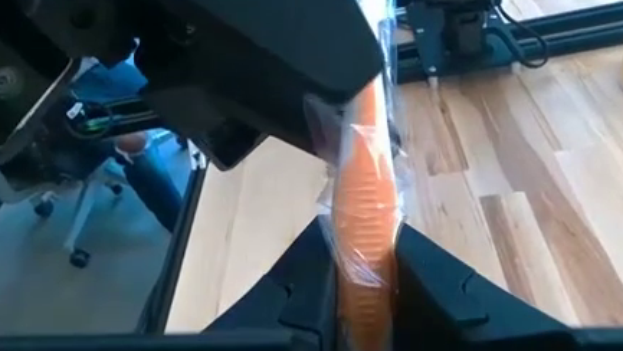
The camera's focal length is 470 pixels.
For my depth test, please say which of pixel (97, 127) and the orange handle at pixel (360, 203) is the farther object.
Pixel (97, 127)

